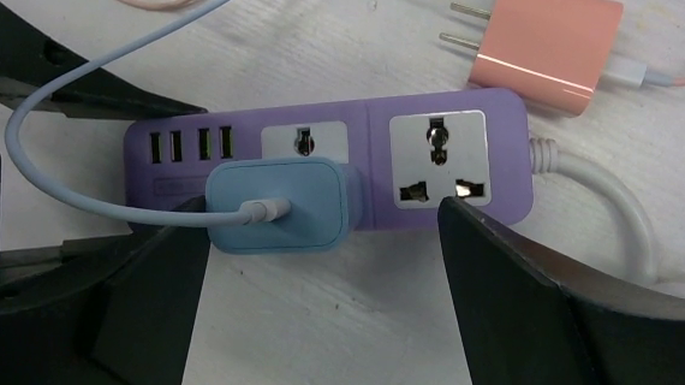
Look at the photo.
On which side, left or right, of the fingers is the purple plastic power strip seen at (166, 171)?
A) left B) right
Answer: A
What's the depth of the light blue plastic charger plug seen at (321, 187) in this frame?
A) 0.08m B) 0.13m
Answer: B
Is the purple plastic power strip seen at (166, 171) still farther away than 0.02m along the line the tool tip is pointing?
A) No B) Yes
Answer: B
